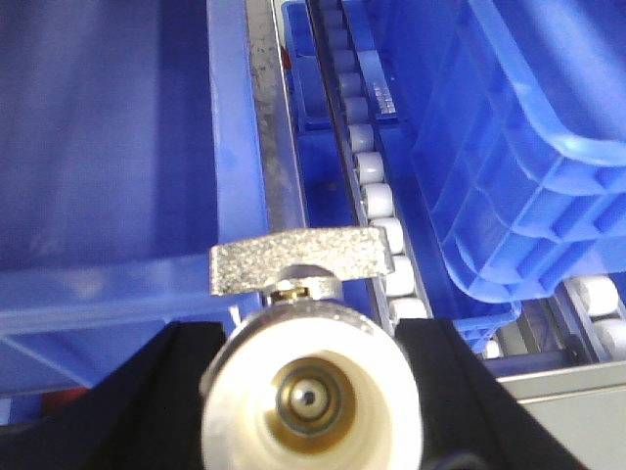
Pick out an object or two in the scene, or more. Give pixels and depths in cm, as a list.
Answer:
- valve [311,376]: 9.0 cm
- flat silver handle [294,262]: 11.5 cm

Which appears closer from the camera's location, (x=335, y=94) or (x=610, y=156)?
(x=610, y=156)

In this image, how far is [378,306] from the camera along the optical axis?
409mm

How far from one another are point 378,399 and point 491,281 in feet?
0.881

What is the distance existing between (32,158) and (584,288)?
435 millimetres

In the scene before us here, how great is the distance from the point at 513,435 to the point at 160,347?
6.3cm

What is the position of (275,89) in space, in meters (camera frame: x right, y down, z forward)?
(-0.022, -0.108, 0.417)

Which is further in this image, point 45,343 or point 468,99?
point 468,99

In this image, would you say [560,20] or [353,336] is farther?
[560,20]

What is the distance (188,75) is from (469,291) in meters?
0.307

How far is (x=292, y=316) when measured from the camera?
8.6 centimetres

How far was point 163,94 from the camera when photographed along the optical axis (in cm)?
43.7

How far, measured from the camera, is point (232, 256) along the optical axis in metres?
0.117

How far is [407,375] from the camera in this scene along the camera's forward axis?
84 mm

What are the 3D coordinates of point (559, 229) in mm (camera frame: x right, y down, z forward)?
(147, 8, 276)

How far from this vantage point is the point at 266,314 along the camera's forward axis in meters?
0.088

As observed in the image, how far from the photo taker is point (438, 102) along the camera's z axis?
36.5 cm

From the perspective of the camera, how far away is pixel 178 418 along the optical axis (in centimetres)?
8.2
